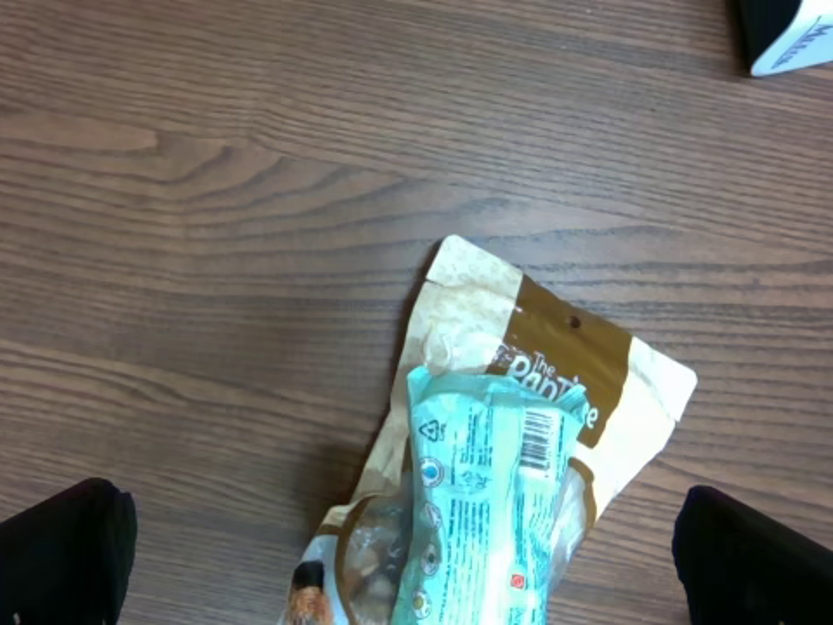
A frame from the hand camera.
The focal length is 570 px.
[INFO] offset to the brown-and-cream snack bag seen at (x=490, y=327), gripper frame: 0.045 meters to the right; 0.048 meters down; 0.162 meters forward.
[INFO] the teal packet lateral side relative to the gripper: Right.
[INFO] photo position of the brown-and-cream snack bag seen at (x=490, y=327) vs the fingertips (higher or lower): Higher.
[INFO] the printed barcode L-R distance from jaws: 0.062 meters to the right.
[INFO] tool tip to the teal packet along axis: 0.125 meters.
